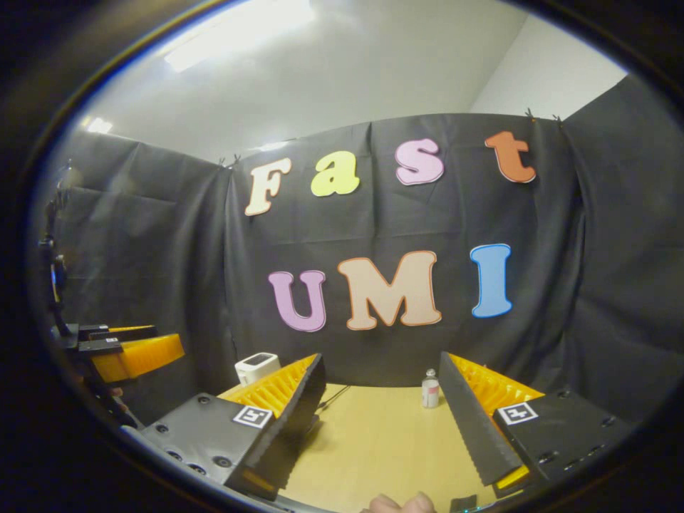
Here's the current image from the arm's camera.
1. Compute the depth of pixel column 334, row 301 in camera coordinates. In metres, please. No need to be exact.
0.91
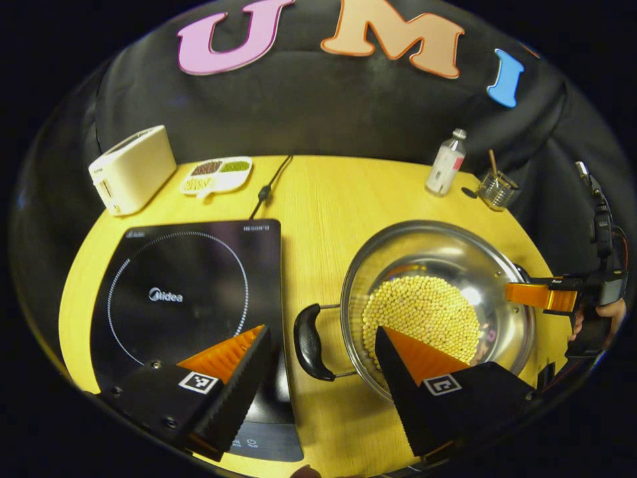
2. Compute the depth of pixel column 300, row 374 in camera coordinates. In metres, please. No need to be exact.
0.18
